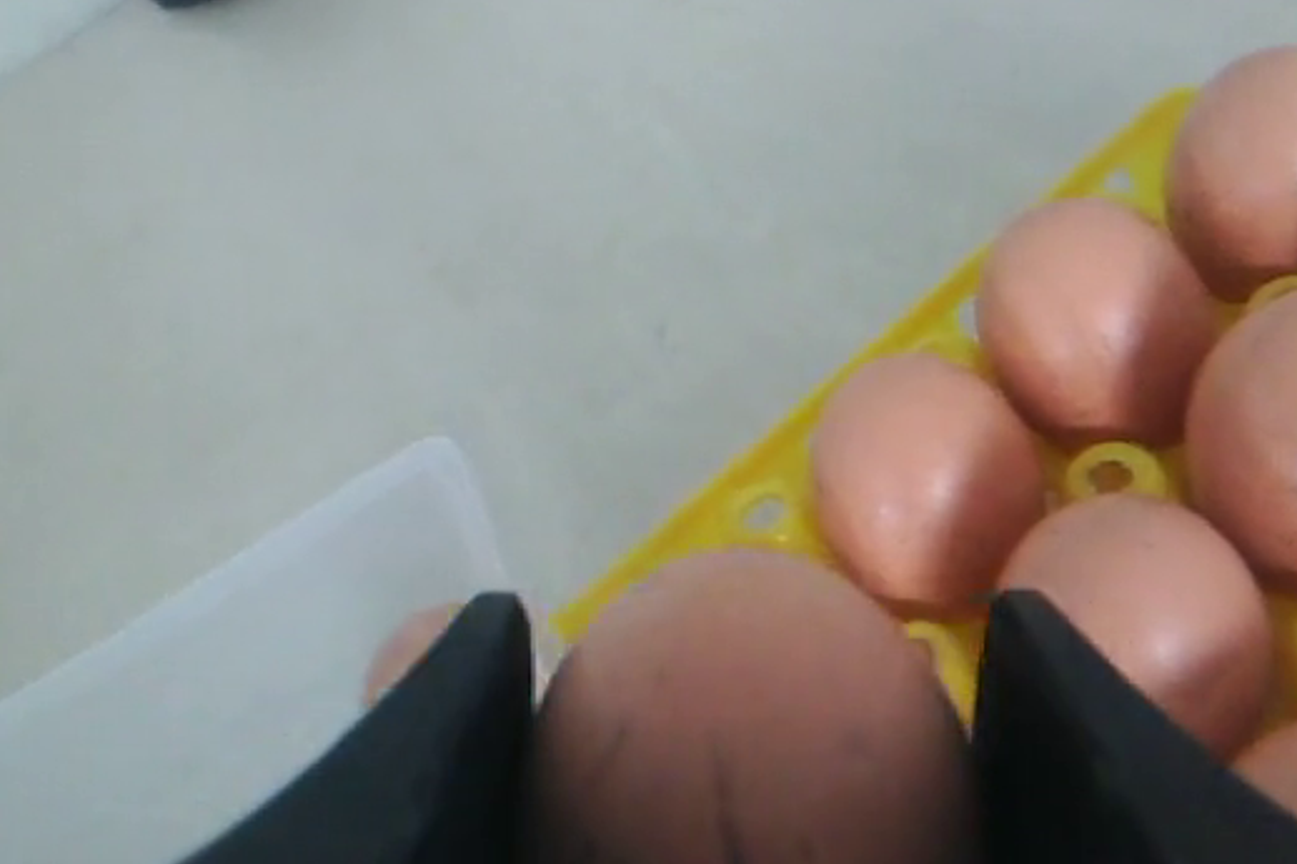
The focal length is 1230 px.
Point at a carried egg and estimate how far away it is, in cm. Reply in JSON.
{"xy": [752, 780], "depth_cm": 9.3}
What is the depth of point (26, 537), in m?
0.424
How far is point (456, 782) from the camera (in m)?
0.091
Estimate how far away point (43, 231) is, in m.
0.588
